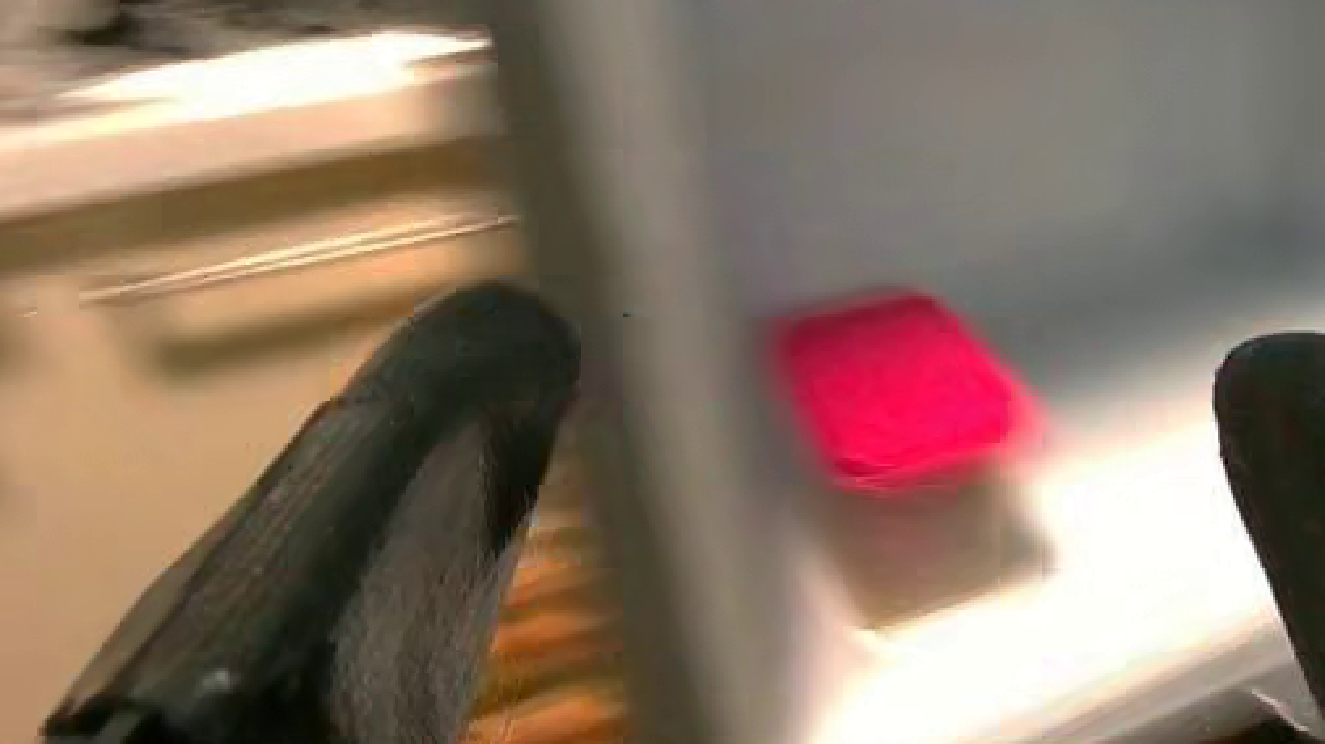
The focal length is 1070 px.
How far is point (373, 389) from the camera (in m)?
0.076
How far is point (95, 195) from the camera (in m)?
0.538
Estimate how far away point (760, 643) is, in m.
0.255
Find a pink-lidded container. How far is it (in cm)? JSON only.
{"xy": [915, 420], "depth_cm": 30.2}
